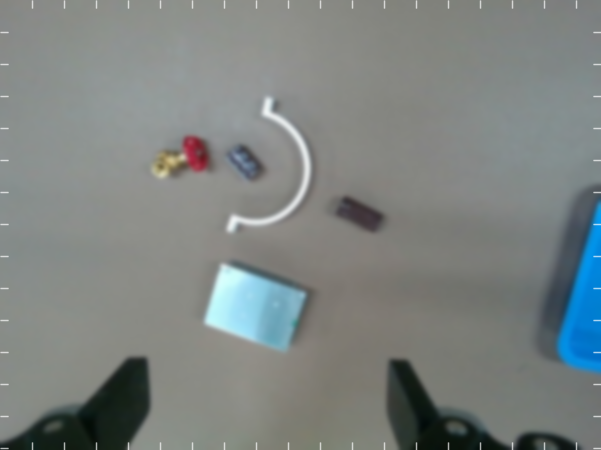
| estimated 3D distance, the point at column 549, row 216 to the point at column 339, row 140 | 315 millimeters |
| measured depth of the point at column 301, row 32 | 561 millimeters |
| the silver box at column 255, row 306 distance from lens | 590 millimeters |
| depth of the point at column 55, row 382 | 679 millimeters |
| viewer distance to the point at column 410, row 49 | 555 millimeters |
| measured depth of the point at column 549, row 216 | 576 millimeters |
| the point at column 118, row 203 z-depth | 621 millimeters |
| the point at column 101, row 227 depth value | 629 millimeters |
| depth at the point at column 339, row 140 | 581 millimeters |
